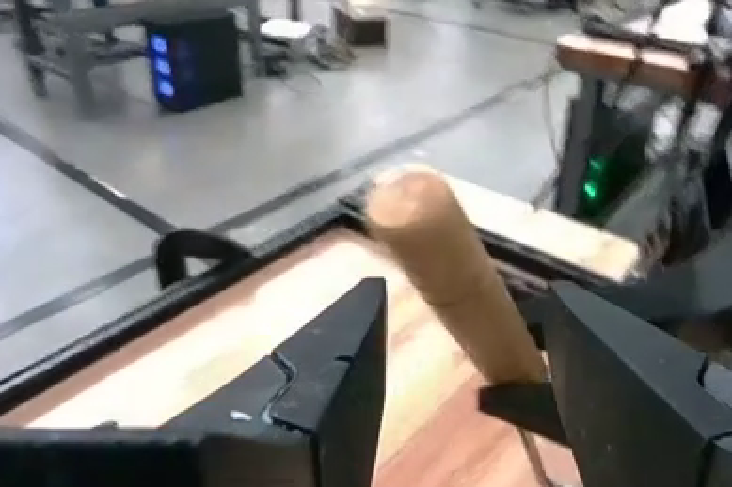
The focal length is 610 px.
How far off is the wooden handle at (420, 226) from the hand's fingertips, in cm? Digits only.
2
